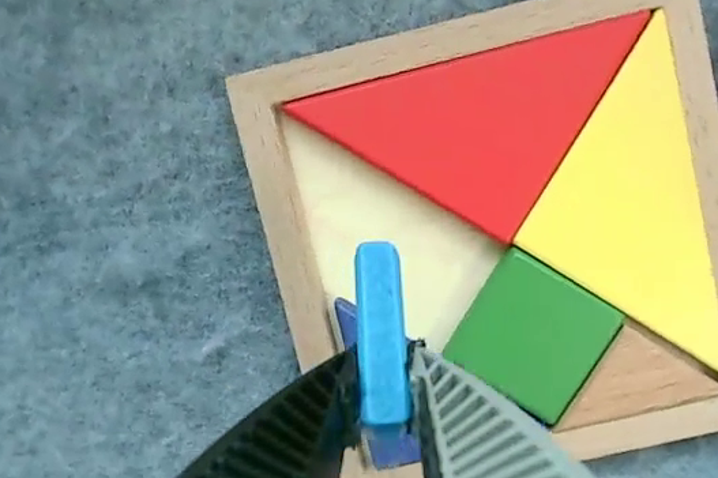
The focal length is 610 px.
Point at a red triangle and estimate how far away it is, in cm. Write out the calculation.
Location: (488, 119)
Edges: (466, 57), (512, 239)
Apparent span = √((512 − 466)² + (239 − 57)²) = 188 px
Actual span ≈ 4.8 cm
Depth = focal length × actual span ÷ apparent span = 610 × 4.8 ÷ 188 = 15.6 cm
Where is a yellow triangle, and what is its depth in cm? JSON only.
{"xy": [631, 195], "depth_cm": 15.8}
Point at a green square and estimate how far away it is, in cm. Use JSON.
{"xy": [534, 335], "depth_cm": 16.2}
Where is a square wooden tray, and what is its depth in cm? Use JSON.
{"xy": [260, 181], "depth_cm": 16.1}
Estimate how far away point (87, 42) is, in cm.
16.6
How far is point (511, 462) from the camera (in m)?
0.094
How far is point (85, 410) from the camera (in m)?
0.176
